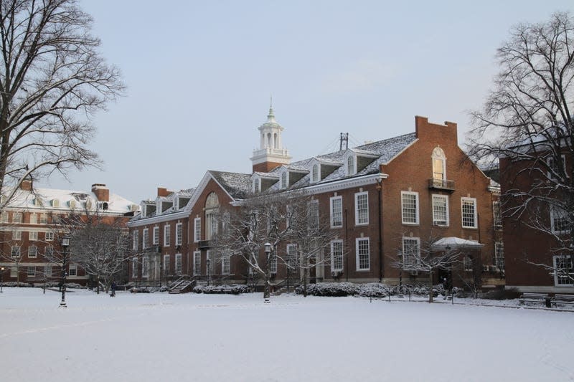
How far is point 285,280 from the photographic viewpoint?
48156 mm

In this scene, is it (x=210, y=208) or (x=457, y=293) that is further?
(x=210, y=208)

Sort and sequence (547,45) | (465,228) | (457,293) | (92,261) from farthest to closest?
(92,261) → (465,228) → (457,293) → (547,45)

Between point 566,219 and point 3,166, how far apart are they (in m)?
24.0

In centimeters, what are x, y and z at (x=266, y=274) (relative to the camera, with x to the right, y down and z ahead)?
(-125, 508, 3862)

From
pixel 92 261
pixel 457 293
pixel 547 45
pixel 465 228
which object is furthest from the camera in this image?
pixel 92 261

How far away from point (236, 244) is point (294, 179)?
10.7 m

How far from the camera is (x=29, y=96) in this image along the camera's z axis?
24312mm

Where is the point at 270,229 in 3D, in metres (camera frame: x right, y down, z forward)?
(-1.15, 2.63, 43.00)

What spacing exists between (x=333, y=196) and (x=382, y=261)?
6717mm

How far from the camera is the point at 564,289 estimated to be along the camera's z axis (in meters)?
32.8

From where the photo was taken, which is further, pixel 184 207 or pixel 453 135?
pixel 184 207

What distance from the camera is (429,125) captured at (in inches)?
1812

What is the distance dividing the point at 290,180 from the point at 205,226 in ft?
40.8

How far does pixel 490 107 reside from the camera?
29969 millimetres

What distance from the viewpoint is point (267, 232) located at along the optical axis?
44.7 meters

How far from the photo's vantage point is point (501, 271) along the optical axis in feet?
152

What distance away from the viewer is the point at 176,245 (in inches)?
2579

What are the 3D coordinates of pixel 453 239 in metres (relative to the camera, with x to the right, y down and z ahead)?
(11.08, 3.19, 42.00)

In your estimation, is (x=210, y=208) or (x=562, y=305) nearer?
(x=562, y=305)

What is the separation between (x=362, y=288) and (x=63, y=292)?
17491 mm

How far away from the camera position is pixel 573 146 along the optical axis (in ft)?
92.1

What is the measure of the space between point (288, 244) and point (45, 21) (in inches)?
1133
